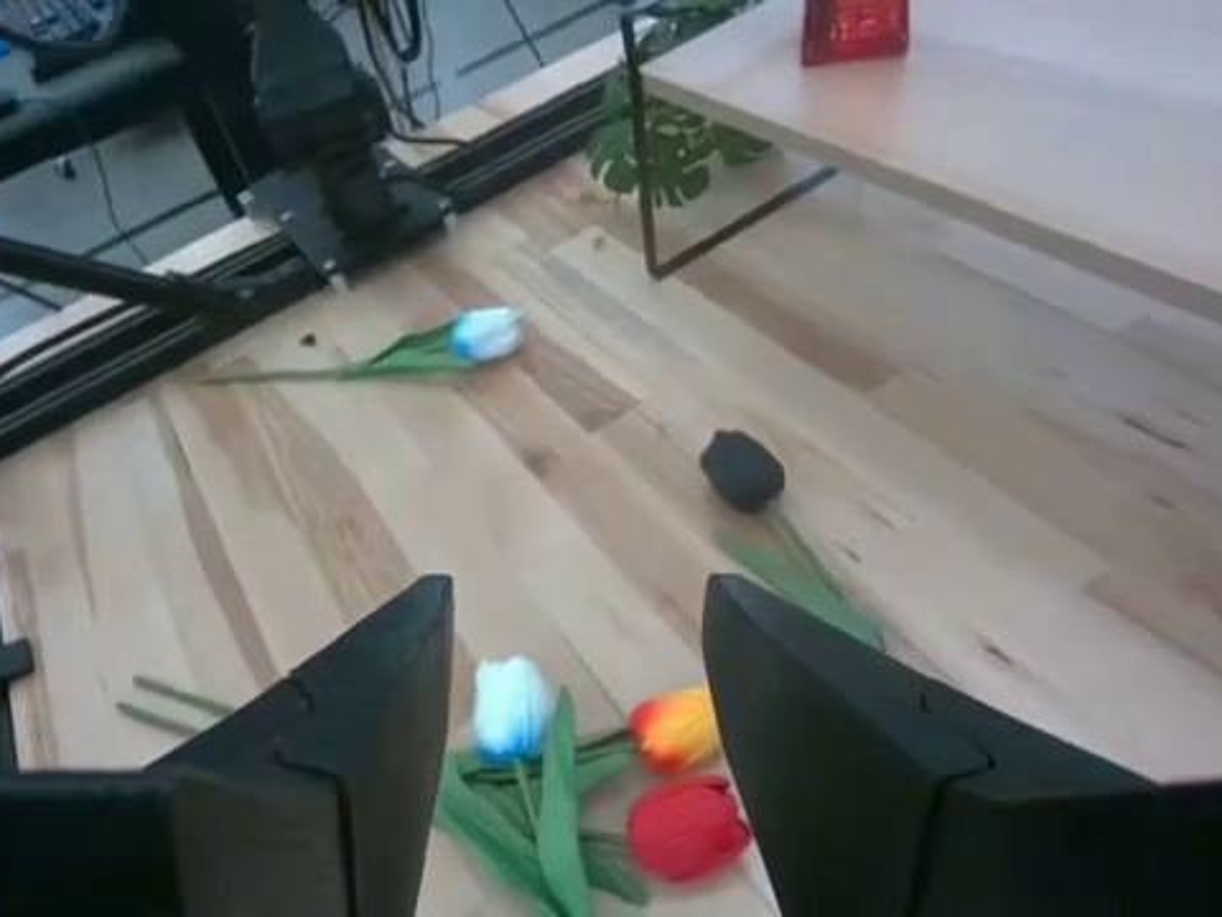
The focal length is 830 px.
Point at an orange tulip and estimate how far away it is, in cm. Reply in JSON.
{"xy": [670, 722], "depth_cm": 34.0}
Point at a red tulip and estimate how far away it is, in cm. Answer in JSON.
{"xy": [688, 829], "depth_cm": 31.2}
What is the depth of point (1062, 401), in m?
0.433
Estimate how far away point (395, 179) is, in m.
0.688
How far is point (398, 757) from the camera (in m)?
0.074
